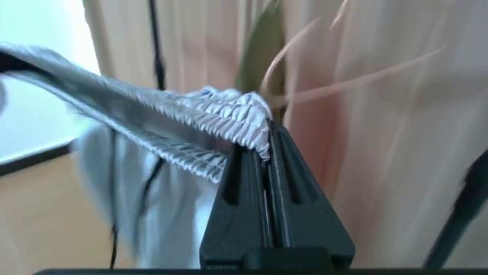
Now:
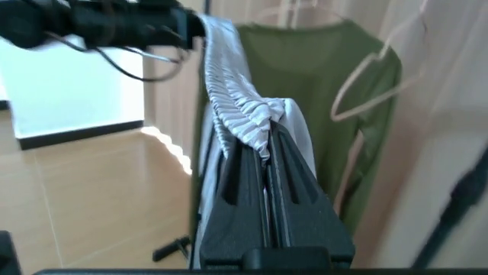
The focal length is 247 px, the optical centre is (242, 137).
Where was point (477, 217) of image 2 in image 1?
hidden
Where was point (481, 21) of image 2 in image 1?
out of view
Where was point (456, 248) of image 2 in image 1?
hidden
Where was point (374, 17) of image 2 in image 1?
out of view
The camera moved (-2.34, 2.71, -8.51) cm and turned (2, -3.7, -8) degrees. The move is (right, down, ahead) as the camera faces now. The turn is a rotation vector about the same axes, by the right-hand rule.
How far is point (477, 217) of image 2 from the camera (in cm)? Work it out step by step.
Match in image 1: hidden, so can't triangulate
Estimated depth ≈ 59.5 cm
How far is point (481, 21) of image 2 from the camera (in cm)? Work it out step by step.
Match in image 1: out of view, so can't triangulate
Estimated depth ≈ 48.8 cm
